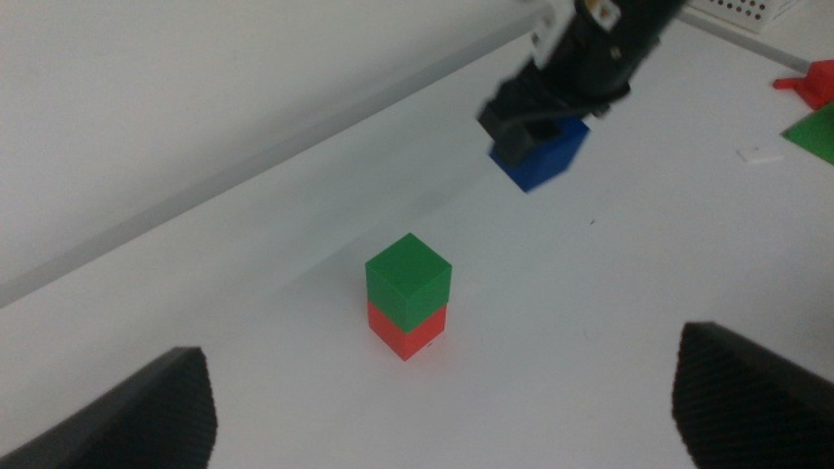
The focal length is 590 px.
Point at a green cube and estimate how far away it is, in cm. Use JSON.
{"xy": [411, 275], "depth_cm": 44.8}
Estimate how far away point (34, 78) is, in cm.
50.0
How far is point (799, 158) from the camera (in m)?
0.690
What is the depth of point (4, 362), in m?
0.504
